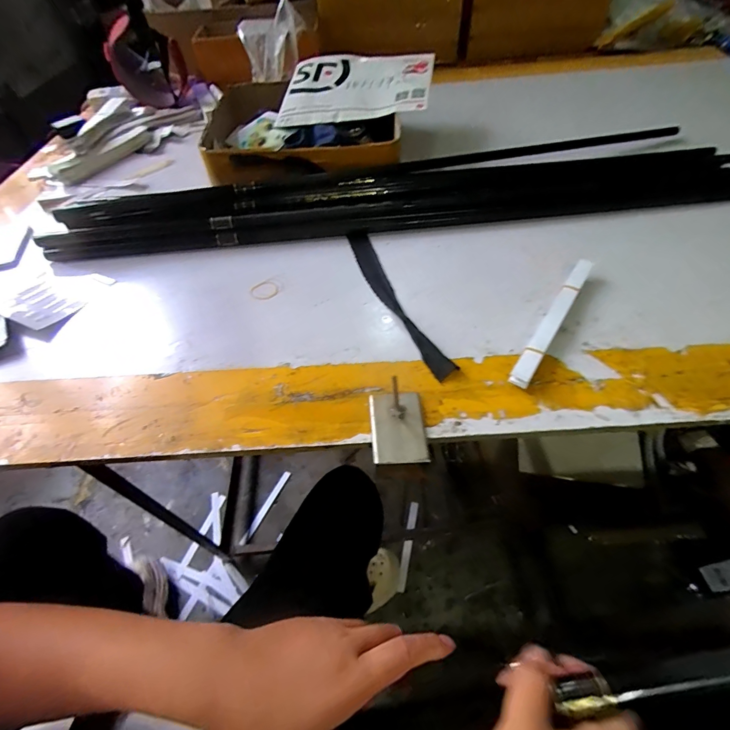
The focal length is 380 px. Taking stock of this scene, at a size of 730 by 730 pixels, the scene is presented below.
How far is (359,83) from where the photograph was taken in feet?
2.616

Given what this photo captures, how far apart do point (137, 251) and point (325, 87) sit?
0.544m

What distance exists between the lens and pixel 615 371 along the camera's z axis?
44.0 centimetres

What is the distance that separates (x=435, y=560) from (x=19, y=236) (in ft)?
3.636

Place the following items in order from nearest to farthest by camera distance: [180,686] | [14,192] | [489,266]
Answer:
[180,686], [489,266], [14,192]

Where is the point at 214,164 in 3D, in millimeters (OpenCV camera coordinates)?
(-263, -351, 659)

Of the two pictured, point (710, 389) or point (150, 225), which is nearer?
point (710, 389)

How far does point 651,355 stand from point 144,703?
565mm

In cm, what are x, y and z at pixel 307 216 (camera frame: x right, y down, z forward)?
(-9.7, -25.0, 63.3)

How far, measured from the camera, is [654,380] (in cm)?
42.8

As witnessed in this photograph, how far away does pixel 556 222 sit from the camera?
0.614 metres

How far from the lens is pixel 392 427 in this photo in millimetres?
401

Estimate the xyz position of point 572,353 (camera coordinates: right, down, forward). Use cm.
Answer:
(25.4, -1.4, 46.1)

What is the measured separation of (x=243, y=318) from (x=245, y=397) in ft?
0.459

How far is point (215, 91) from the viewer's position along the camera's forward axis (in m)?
1.014

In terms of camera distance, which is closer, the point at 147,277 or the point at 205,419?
the point at 205,419

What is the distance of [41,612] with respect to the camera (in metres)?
0.269

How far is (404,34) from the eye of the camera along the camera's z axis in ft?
3.652

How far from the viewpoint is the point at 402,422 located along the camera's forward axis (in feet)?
1.324

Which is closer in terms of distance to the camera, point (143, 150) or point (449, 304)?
point (449, 304)

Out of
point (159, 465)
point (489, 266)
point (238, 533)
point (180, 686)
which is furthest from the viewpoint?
point (159, 465)

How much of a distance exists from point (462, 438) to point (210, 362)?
0.319 meters

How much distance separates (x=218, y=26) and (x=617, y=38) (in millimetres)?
1074
